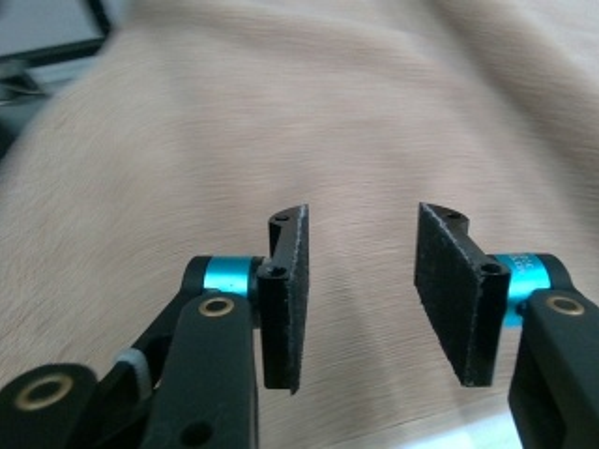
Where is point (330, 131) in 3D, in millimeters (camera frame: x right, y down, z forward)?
(16, -48, 211)

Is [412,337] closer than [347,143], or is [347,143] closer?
[412,337]

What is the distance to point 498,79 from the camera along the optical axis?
0.22 metres

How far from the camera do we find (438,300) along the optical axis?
0.300ft

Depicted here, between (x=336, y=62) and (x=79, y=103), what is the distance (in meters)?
0.15

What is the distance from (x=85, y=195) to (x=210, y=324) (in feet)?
0.54

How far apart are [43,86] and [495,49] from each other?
4.366ft

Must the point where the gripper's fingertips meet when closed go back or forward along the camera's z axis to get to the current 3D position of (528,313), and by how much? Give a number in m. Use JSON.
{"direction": "back", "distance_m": 0.045}

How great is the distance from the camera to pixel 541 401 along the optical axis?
0.06m

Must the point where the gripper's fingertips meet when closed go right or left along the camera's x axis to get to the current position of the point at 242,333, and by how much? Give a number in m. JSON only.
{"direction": "left", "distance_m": 0.024}

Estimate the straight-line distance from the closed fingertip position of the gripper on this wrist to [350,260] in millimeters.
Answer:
61

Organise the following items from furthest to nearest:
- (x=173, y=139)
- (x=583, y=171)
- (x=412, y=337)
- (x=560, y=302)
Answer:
1. (x=173, y=139)
2. (x=583, y=171)
3. (x=412, y=337)
4. (x=560, y=302)

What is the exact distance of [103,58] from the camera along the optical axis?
25.5 centimetres

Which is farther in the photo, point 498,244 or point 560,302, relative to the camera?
point 498,244

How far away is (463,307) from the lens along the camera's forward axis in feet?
0.26

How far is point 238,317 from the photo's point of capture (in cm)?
6.7

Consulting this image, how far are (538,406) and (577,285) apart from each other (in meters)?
0.12

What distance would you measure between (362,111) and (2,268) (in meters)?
0.18

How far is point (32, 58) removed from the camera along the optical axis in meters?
1.30

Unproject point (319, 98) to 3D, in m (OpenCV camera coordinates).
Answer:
(0.011, -0.070, 0.225)

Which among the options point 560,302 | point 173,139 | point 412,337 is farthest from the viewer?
point 173,139

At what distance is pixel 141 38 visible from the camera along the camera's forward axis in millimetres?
265

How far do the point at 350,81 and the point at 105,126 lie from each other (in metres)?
0.14

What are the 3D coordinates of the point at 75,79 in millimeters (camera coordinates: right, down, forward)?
(-132, -86, 247)

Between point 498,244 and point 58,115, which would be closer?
point 498,244

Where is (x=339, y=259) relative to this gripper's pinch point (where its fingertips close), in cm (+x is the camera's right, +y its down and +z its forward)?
(0.2, 0.8, 6.1)

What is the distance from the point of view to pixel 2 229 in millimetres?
192
